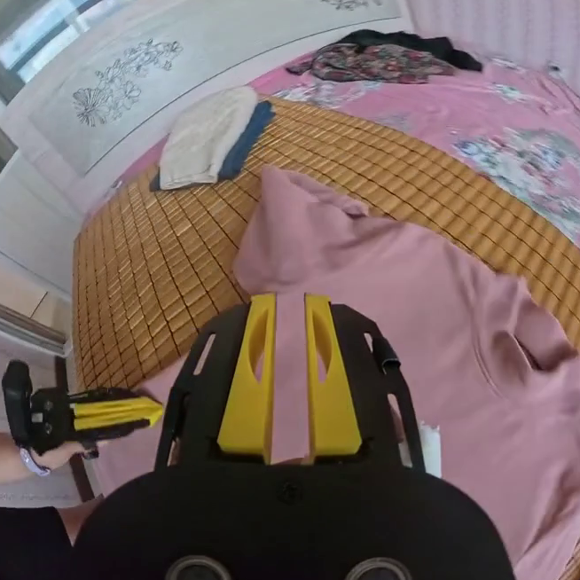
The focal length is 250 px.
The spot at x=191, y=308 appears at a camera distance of 34.8 centimeters.
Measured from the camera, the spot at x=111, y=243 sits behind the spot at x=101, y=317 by 11.5 centimeters.
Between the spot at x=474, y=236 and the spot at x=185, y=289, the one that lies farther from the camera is the spot at x=185, y=289.
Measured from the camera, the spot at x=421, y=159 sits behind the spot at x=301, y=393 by 11.9 centimeters.
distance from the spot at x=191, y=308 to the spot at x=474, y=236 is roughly 40.8 centimeters
